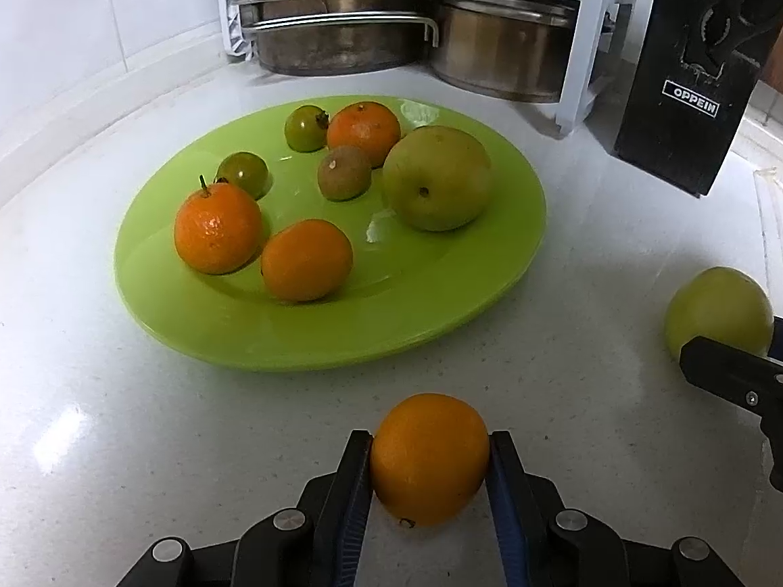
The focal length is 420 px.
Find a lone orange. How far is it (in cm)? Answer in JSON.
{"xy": [429, 460], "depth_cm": 9.9}
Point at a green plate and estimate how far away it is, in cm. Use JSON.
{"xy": [326, 345], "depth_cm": 13.8}
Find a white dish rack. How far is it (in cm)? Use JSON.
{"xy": [583, 34], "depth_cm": 19.8}
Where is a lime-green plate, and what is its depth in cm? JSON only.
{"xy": [435, 324], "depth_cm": 14.3}
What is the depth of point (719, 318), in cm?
12.9
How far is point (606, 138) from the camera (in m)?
0.289
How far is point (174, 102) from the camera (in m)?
0.315
